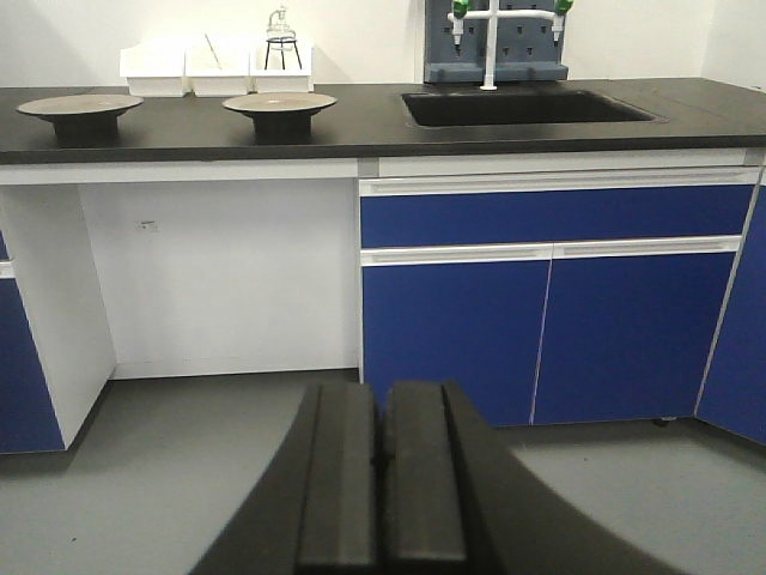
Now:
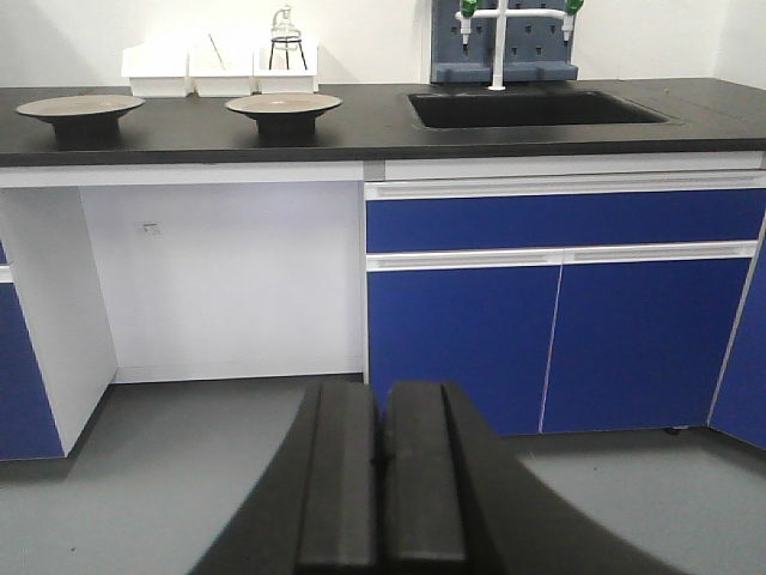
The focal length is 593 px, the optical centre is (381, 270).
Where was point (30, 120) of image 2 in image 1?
[31, 119]
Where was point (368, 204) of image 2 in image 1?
[362, 200]
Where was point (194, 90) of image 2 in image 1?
[191, 90]
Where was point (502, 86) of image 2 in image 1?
[493, 86]
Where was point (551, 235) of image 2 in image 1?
[541, 230]
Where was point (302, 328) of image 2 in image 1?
[298, 324]
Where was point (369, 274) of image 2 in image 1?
[363, 269]
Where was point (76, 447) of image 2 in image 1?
[76, 440]
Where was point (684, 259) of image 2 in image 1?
[670, 253]
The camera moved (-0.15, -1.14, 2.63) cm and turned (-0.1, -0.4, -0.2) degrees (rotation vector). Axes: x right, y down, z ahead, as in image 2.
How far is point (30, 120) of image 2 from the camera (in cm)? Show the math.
Same point in image 1: (31, 119)
Lens distortion: small
Without the rotation = (31, 119) rotated by (0.1, 0.4, 0.2) degrees = (37, 117)
Shift in x = 37 - 30 = 7 px, too small to triangulate
Estimated depth ≈ 123.4 cm
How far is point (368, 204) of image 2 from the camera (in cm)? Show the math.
Same point in image 1: (362, 200)
Lens distortion: small
Without the rotation = (362, 200) rotated by (0.1, 0.4, 0.2) degrees = (366, 199)
Shift in y = 199 - 204 = -5 px, too small to triangulate
Estimated depth ≈ 110.1 cm
